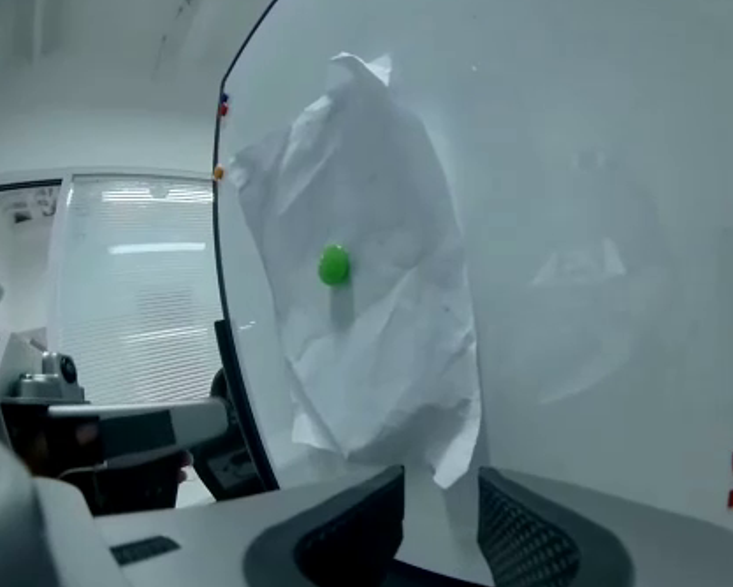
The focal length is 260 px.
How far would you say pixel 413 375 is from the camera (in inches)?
5.74

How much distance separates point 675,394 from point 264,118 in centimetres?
44.9

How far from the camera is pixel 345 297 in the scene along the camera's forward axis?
0.190 metres

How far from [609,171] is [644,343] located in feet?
0.237

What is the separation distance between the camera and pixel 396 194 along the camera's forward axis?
0.510 ft

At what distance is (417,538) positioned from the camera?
5.85 inches

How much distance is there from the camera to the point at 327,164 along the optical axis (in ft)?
0.650

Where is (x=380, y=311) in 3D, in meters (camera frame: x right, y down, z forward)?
(0.008, 0.011, 0.166)

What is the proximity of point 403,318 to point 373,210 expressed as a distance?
71 millimetres

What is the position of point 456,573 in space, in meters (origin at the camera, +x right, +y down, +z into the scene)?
(0.053, 0.206, 0.123)

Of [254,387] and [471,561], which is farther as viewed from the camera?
[254,387]

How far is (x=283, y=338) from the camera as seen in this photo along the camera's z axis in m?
0.265

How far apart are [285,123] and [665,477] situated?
402mm

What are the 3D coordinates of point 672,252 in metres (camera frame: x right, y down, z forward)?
(0.110, -0.022, 0.059)

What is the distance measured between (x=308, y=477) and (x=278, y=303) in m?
0.195

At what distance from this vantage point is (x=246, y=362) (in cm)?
36.4

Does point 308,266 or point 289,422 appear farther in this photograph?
point 289,422

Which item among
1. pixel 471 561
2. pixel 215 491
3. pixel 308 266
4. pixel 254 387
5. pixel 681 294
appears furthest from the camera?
pixel 215 491

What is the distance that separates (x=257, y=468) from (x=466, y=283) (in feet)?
1.403

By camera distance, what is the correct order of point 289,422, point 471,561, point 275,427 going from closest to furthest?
point 471,561
point 289,422
point 275,427

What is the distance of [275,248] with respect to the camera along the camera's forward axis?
0.266 metres

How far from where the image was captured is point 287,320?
10.17 inches

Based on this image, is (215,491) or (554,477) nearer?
(554,477)
